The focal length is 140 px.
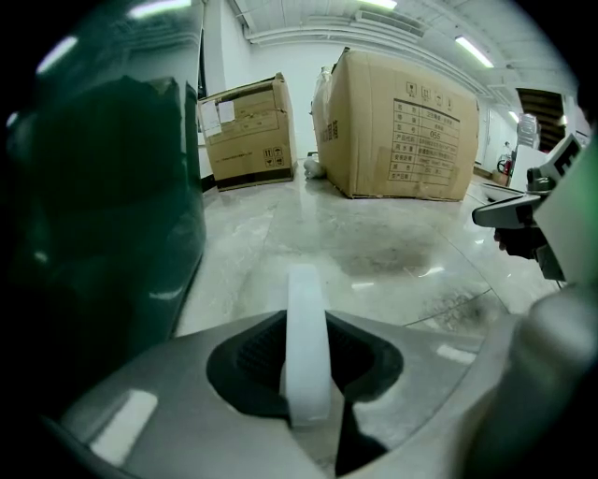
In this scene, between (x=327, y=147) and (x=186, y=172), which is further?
(x=327, y=147)

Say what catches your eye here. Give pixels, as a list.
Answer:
- flat white handle [306,336]

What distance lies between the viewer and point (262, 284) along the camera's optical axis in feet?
0.64

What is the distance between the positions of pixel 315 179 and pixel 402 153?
0.45m

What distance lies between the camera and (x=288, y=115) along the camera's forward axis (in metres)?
0.54

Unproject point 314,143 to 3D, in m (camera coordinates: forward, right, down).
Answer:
(2.313, 0.273, -1.816)

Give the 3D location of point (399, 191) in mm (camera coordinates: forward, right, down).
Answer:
(399, 331, -167)

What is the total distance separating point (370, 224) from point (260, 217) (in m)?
0.28

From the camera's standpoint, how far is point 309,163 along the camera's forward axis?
2.340ft

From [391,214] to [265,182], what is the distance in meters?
0.63

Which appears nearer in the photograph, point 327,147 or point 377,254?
point 377,254

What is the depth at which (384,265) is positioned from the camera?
0.20 meters

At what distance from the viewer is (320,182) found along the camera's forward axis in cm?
63.2

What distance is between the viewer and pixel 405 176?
0.36 meters

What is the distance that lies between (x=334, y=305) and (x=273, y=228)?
8.64 inches

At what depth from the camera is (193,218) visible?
0.21 meters

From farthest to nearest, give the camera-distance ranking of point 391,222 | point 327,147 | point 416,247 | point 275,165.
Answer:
point 275,165
point 327,147
point 391,222
point 416,247

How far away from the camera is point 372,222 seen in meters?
0.31
